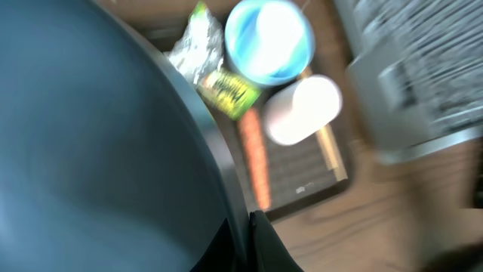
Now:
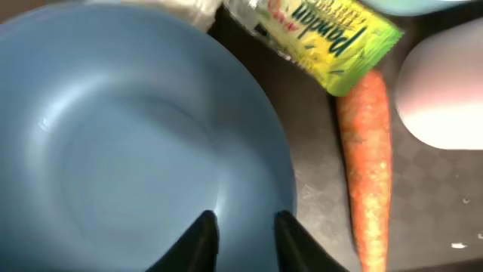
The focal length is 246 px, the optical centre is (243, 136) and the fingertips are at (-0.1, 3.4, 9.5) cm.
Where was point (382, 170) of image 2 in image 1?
[259, 151]
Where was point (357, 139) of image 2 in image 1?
[247, 138]
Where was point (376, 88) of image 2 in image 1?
[252, 114]
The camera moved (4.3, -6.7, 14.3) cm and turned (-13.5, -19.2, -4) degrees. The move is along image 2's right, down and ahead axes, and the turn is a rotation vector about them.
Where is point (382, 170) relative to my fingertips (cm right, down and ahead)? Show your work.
Match in image 1: (259, 151)
Lens distortion: small
Without the rotation = (259, 151) rotated by (13.5, 19.2, 4) degrees = (349, 95)
Disparity in y = 95 − 170 = -75 px
Pixels from centre = 95 − 136 = -41 px
Depth = (focal length × move down − pixels from centre × move ahead) / disparity = (246 × (-6.7) − (-41) × 14.3) / (-75) = (-1648.2 − (-586.3)) / (-75) = -1061.9 / (-75) = 14.2 cm
Right of the camera = (x − centre x) × depth / focal length = (382 − 243) × 14.2 / 246 = 8.0 cm
Down from the camera = (y − centre y) × depth / focal length = (170 − 136) × 14.2 / 246 = 2.0 cm
Offset = (right, down, depth) − fingertips = (8.0, 2.0, 14.2) − (-0.1, 3.4, 9.5) = (8.1, -1.4, 4.7) cm
Between the fingers? no
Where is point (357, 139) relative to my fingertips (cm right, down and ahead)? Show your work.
Match in image 1: (247, 138)
Lens distortion: small
Without the rotation = (247, 138) rotated by (13.5, 19.2, 4) degrees = (337, 80)
Disparity in y = 80 − 139 = -59 px
Pixels from centre = 80 − 136 = -56 px
Depth = (focal length × move down − pixels from centre × move ahead) / disparity = (246 × (-6.7) − (-56) × 14.3) / (-59) = (-1648.2 − (-800.8)) / (-59) = -847.4 / (-59) = 14.4 cm
Right of the camera = (x − centre x) × depth / focal length = (357 − 243) × 14.4 / 246 = 6.7 cm
Down from the camera = (y − centre y) × depth / focal length = (139 − 136) × 14.4 / 246 = 0.2 cm
Offset = (right, down, depth) − fingertips = (6.7, 0.2, 14.4) − (-0.1, 3.4, 9.5) = (6.8, -3.2, 4.9) cm
Between the fingers? no
